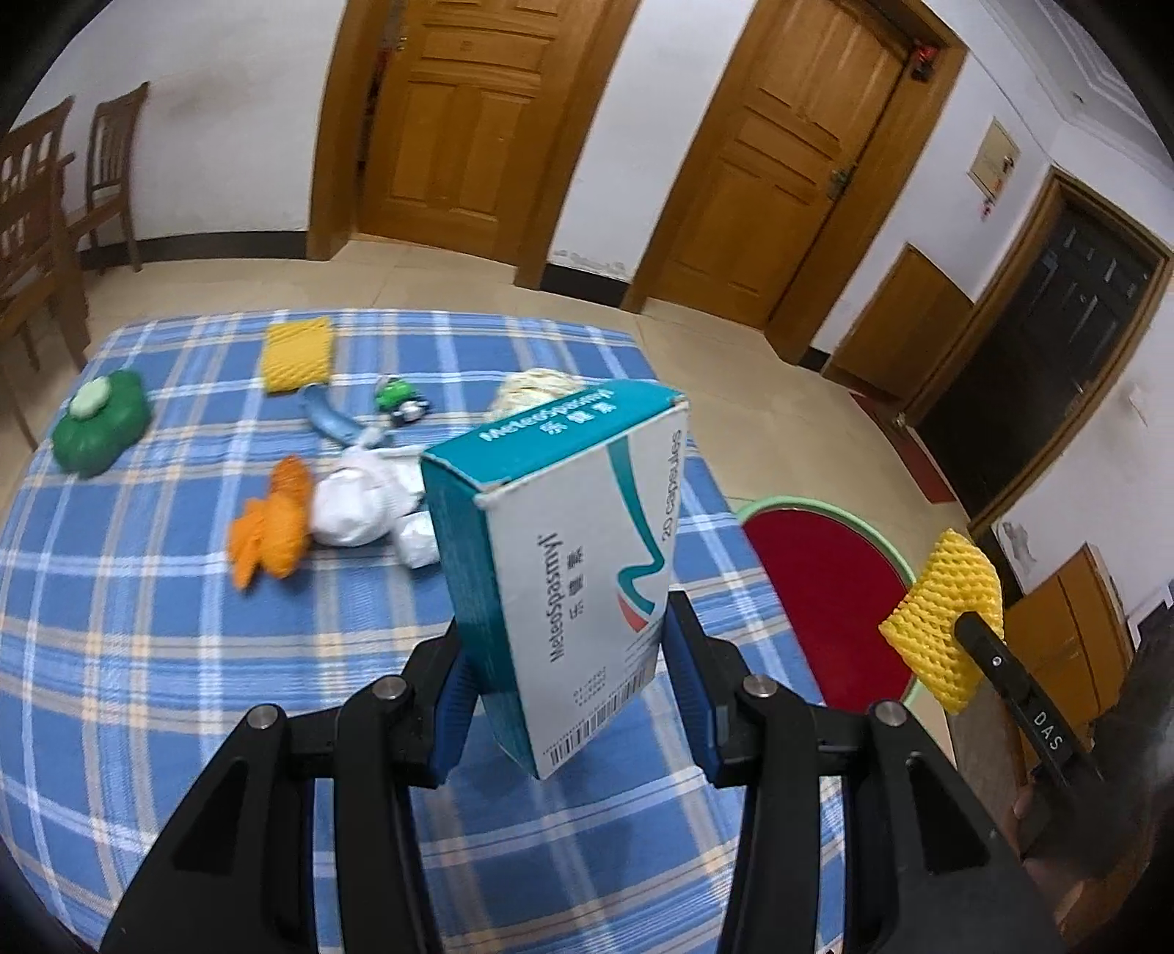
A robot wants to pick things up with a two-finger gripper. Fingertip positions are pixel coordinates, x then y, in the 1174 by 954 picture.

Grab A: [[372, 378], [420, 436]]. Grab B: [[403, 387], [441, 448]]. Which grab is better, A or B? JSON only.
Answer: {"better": "A", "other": "slips"}

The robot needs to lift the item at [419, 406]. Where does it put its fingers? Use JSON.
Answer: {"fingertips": [[358, 398], [445, 412]]}

